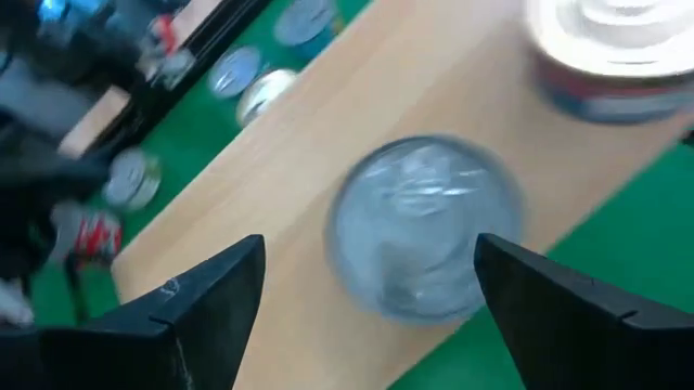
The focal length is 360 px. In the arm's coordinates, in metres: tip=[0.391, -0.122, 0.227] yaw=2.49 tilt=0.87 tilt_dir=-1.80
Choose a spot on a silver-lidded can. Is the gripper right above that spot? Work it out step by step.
Silver-lidded can: pixel (426, 226)
Spot straight below the gripper: (418, 277)
Gap right in the picture ≈ 0.006 m
Gap up in the picture ≈ 0.021 m
Picture right, in the arm's axes = (cos(yaw), sin(yaw)) = (cos(2.49), sin(2.49)) = (-0.795, 0.606)
Picture up, in the arm's axes = (-sin(yaw), cos(yaw)) = (-0.606, -0.795)
Move = gap right × picture right + gap up × picture up = 0.006 × (-0.795, 0.606) + 0.021 × (-0.606, -0.795) = (-0.017, -0.013) m
New position = tip + move = (0.391, -0.122) + (-0.017, -0.013) = (0.374, -0.135) m
Distance to move = √((-0.017)² + (-0.013)²) = 0.021 m
Lined up (within 0.02 m)? 0.021 ≥ 0.02, so no
